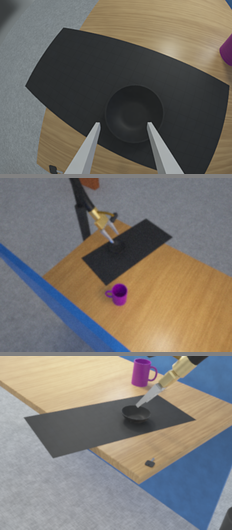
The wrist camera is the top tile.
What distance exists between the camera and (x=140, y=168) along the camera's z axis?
0.197 meters

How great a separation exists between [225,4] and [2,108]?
3087mm

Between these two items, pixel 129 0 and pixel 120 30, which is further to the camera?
pixel 129 0

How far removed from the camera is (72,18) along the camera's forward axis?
1.647 meters

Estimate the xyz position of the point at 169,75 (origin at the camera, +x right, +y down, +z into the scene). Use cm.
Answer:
(12.6, -2.7, 24.7)

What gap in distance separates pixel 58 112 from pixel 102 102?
0.122 meters

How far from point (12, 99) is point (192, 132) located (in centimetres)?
226.6

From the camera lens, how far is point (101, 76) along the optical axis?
0.276m

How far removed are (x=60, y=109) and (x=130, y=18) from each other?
0.344m

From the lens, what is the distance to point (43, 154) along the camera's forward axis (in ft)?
0.782

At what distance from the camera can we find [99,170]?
0.208 metres

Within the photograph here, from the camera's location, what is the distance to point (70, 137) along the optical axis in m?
0.243

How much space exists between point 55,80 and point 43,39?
1.926m

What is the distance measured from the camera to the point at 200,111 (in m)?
0.208

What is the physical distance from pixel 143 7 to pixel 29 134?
1.752 m

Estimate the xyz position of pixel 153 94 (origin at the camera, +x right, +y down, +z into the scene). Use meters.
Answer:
(0.074, 0.016, 0.214)

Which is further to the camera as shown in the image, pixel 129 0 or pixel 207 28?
pixel 129 0

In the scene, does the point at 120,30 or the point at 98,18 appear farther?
the point at 98,18

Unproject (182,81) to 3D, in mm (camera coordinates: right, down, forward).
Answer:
(155, -11, 237)

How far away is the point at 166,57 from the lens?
0.861 ft

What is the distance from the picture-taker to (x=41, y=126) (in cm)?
114.2
